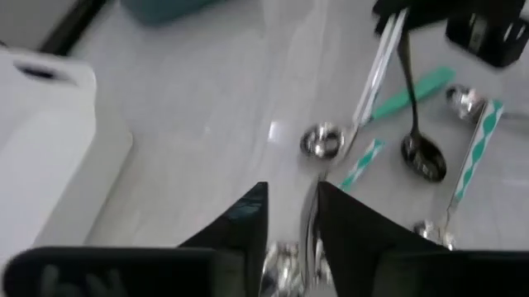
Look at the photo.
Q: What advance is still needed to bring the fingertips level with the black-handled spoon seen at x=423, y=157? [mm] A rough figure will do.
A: around 122 millimeters
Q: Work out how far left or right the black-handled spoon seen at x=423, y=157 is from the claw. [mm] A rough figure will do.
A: right by 127 millimeters
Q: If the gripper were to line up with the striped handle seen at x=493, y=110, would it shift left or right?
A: right
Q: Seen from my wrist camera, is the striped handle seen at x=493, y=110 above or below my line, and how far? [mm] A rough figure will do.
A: up by 4 millimeters
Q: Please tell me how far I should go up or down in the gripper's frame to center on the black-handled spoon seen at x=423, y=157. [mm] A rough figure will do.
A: down by 29 millimeters
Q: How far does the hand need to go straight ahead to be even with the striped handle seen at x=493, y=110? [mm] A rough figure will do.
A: around 163 millimeters
